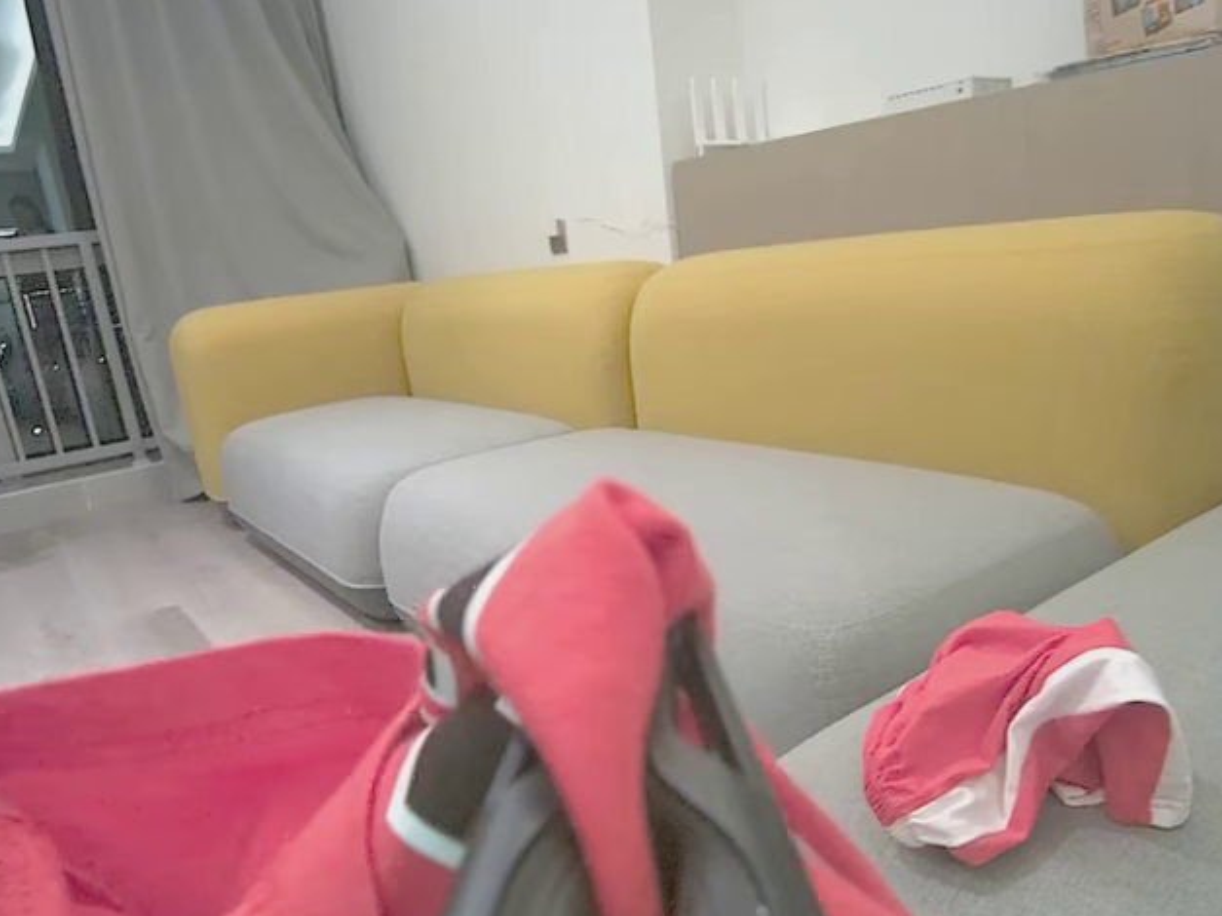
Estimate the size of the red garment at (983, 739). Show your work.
True size ≈ 16.8 cm
Edge pixels: (865, 762), (1166, 704)
Size in the image = sqrt((1166 - 865)^2 + (762 - 704)^2) = 307 px
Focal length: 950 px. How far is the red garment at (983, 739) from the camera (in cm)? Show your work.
Depth = focal length * true size / size in the image = 950 * 16.8 / 307 = 52.0 cm
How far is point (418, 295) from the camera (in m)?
2.982
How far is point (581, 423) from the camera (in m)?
2.253
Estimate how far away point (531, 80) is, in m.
2.709
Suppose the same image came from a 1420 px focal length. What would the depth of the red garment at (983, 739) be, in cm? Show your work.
Depth = focal length * true size / size in the image = 1420 * 16.8 / 307 = 77.7 cm
